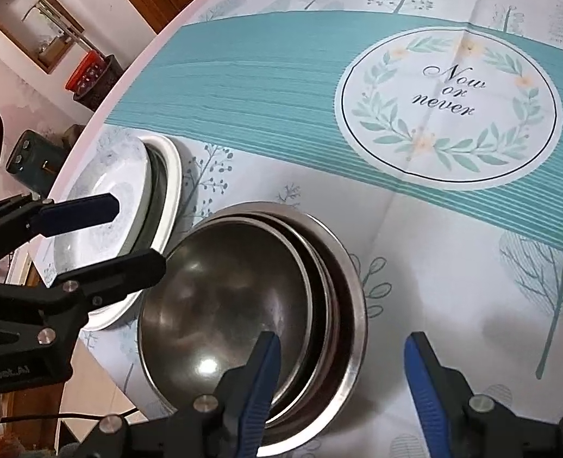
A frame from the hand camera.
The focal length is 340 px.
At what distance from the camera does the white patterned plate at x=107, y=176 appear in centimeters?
37
